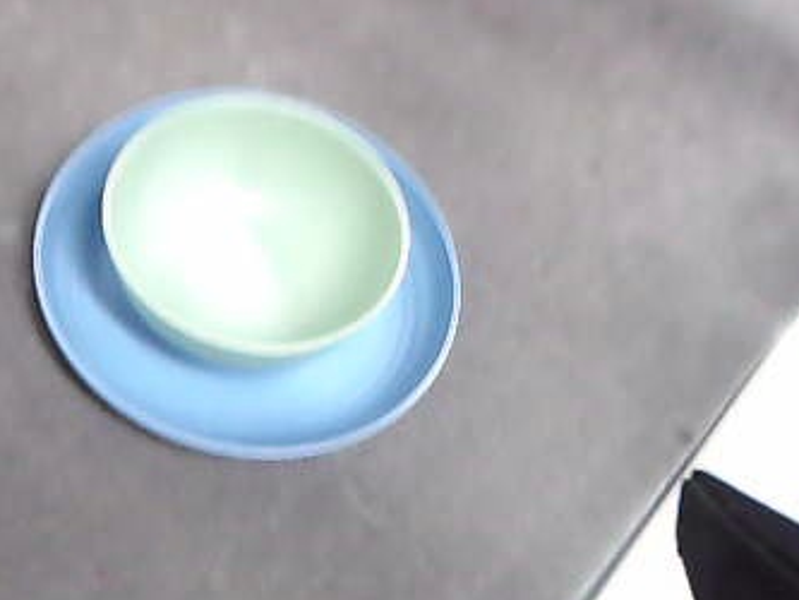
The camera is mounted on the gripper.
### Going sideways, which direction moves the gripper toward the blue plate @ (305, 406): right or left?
Right

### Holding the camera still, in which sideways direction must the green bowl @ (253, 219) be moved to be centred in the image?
Right

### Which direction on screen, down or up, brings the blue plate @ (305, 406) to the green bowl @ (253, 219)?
Up

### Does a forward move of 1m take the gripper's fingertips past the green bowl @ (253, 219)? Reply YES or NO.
YES

